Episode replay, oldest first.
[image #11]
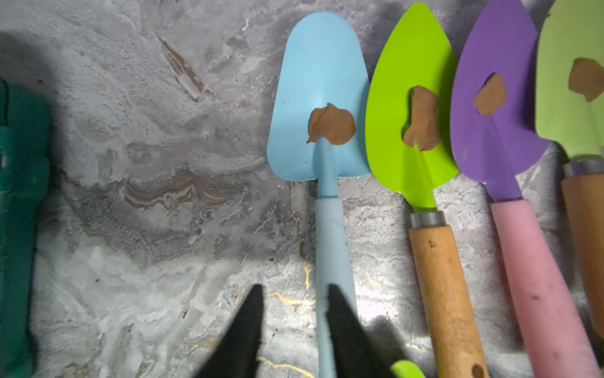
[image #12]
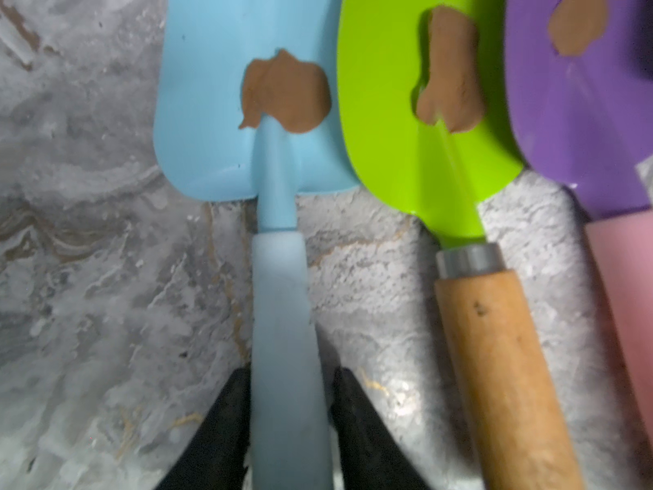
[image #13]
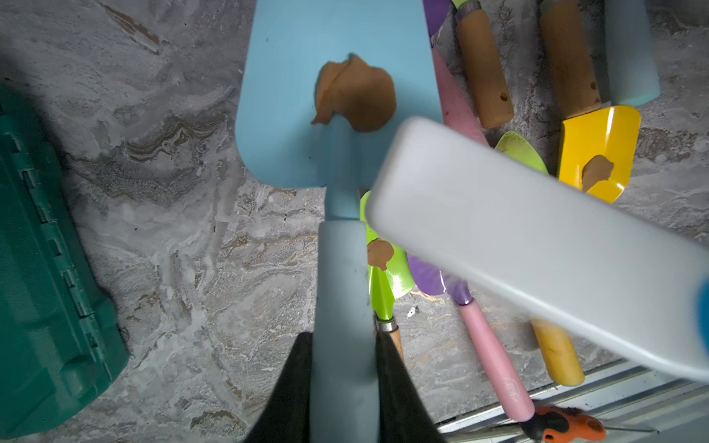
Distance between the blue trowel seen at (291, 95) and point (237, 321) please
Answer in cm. 21.3 cm
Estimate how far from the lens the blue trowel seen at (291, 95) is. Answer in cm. 9.2 cm
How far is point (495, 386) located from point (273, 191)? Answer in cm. 25.5 cm
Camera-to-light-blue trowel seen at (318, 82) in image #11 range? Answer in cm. 13.1 cm
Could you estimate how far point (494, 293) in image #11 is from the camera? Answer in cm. 13.4 cm
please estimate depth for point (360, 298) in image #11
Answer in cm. 13.9 cm
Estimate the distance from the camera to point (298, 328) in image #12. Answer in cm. 7.7 cm
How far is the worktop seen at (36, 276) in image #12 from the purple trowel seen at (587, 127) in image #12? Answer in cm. 19.6 cm
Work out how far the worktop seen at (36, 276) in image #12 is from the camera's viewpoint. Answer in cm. 9.0 cm
